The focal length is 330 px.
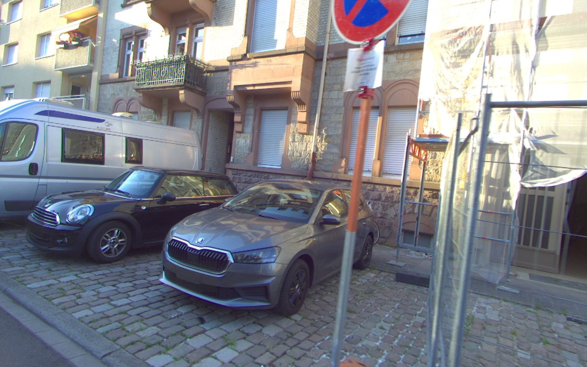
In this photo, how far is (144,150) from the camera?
8176 millimetres

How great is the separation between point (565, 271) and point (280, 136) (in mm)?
8228

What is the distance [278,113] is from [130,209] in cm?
660

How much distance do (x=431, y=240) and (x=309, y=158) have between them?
3972 mm

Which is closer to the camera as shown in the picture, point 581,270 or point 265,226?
point 265,226

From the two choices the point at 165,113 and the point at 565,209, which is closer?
the point at 565,209

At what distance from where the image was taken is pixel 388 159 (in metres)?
8.74

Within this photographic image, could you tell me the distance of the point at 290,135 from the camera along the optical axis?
10.3 meters

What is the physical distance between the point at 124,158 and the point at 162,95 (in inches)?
239

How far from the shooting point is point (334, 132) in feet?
30.9

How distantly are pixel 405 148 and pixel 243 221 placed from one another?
5.89m

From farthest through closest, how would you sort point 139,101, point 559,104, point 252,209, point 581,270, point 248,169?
point 139,101, point 248,169, point 581,270, point 252,209, point 559,104

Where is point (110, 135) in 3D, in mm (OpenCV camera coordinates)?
(-4009, -1005, 7517)

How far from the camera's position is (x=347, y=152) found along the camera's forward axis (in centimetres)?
927

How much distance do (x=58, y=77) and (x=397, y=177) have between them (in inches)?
766

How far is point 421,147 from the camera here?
6988 mm

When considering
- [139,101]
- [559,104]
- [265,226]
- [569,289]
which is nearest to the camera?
[559,104]

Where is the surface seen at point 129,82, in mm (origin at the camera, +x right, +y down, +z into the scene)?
(-7290, -4315, 15261)

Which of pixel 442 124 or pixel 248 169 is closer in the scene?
pixel 442 124

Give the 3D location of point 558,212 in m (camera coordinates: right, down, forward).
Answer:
(5.73, 0.60, 7.02)

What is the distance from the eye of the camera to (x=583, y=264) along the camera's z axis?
29.3ft

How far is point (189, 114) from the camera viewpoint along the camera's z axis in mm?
13250

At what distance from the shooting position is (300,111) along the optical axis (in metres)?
9.88
